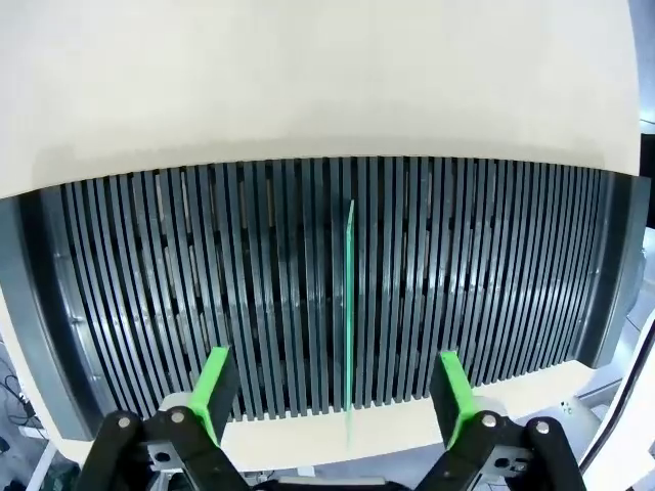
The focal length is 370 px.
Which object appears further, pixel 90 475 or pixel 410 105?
pixel 410 105

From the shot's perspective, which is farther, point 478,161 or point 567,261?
point 567,261

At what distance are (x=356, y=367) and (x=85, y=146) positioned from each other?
23.5cm

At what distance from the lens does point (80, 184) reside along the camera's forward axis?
177 mm

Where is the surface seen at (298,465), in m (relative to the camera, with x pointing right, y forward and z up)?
(-0.027, 0.294, -0.192)

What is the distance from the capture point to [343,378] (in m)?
0.247

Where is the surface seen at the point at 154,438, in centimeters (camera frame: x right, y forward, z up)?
(-4.8, 8.5, -5.1)

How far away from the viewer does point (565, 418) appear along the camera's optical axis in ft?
1.890

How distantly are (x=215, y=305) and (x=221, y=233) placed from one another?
45mm

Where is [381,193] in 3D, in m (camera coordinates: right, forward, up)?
(0.032, 0.215, 0.036)

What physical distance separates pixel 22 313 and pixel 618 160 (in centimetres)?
48.6

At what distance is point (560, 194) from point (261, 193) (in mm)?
215

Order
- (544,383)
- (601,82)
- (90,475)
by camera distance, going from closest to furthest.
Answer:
(90,475) → (601,82) → (544,383)

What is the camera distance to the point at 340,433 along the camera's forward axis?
0.946 ft

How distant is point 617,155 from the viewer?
0.838 ft

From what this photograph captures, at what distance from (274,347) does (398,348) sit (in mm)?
87

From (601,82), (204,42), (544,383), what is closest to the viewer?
(204,42)

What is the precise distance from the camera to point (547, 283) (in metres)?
0.257

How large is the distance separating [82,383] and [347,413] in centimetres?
19.8

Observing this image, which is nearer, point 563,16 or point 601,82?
point 563,16

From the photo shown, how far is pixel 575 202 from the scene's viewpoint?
236 mm

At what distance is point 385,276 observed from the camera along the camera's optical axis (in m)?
0.227

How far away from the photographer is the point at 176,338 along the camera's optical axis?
0.216 meters
